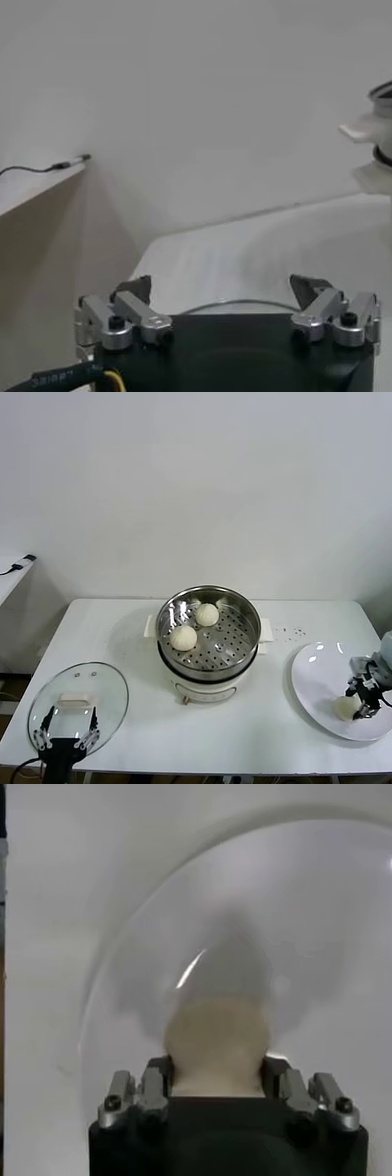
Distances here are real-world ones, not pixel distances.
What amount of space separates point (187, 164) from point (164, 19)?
11.06 inches

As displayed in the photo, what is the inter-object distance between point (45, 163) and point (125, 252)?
0.270 meters

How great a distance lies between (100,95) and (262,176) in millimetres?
373

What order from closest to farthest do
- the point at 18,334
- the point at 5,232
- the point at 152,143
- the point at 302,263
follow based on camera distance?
1. the point at 302,263
2. the point at 152,143
3. the point at 5,232
4. the point at 18,334

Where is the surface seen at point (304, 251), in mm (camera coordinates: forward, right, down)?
(551, 172, 87)

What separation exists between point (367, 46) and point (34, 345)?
1.071 meters

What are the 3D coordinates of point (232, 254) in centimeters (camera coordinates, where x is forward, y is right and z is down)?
(60.6, 6.4, 10.2)

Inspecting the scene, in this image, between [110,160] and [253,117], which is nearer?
[253,117]

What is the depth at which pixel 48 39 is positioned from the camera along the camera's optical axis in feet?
2.324

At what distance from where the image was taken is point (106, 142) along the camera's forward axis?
75.4cm

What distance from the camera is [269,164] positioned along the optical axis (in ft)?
2.342

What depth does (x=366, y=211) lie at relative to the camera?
61.5 cm

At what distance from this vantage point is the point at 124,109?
2.383ft

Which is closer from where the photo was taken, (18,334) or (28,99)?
(28,99)

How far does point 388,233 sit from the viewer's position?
0.523m

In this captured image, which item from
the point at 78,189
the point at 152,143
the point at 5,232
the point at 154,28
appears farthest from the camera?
the point at 5,232

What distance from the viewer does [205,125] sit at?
709 mm

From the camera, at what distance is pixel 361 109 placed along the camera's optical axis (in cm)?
65.3

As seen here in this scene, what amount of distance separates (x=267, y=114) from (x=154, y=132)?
0.763 feet

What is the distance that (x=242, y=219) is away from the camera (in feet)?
2.475

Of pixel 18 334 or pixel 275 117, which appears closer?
pixel 275 117

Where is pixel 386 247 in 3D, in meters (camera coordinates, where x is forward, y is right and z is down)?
(0.491, 0.272, 0.074)

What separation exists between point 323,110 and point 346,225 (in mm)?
228
